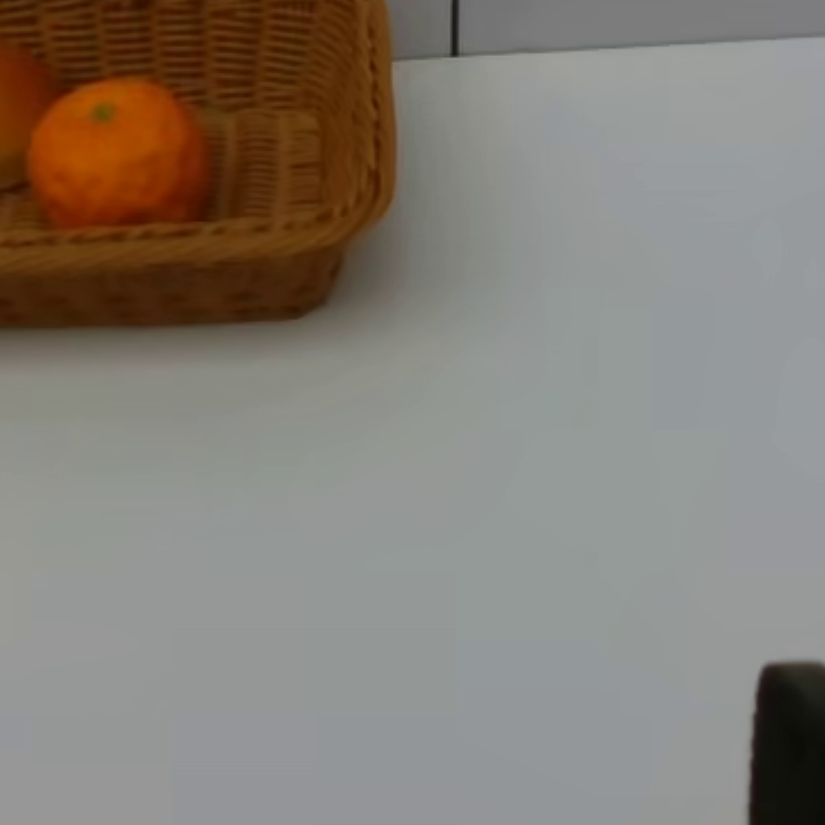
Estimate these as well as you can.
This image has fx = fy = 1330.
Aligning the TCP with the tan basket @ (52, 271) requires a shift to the left.
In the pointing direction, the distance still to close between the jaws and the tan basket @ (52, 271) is 15.0 in.
